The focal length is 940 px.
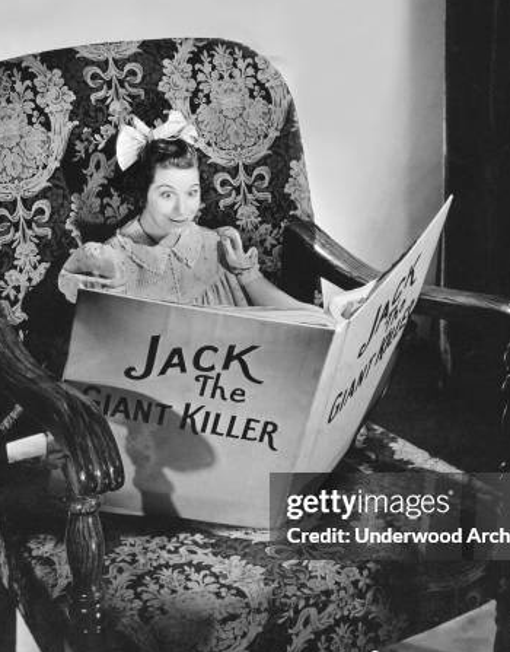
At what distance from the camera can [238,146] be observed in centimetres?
123

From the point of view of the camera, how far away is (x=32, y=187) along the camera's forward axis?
1.12 meters

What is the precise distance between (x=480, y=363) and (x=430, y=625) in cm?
110

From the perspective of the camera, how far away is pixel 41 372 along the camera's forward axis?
3.03 ft

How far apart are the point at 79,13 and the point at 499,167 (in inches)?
32.6

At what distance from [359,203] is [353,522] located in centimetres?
111

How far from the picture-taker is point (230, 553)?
939 mm

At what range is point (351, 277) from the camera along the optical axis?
1.22m

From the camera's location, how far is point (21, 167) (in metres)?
1.11

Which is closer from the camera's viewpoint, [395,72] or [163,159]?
[163,159]

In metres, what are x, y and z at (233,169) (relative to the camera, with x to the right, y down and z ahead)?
(-0.03, -0.20, 1.23)

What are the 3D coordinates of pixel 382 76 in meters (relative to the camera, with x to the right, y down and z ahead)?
(0.26, -0.51, 1.95)

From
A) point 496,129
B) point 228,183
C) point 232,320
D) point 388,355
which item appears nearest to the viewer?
point 232,320

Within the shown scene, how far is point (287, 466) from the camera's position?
93 cm

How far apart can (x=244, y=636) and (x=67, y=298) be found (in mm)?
460

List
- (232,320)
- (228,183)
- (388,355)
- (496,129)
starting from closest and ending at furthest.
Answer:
(232,320), (388,355), (228,183), (496,129)

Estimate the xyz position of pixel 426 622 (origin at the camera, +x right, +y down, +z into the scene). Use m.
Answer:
(0.18, 0.32, 0.99)

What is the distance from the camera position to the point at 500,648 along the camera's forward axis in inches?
42.6

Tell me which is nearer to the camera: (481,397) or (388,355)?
(388,355)

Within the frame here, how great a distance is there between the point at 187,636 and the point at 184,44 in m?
0.72

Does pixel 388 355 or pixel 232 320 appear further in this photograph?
pixel 388 355

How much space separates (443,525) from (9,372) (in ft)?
1.60

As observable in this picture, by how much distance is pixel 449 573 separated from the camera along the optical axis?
0.99m
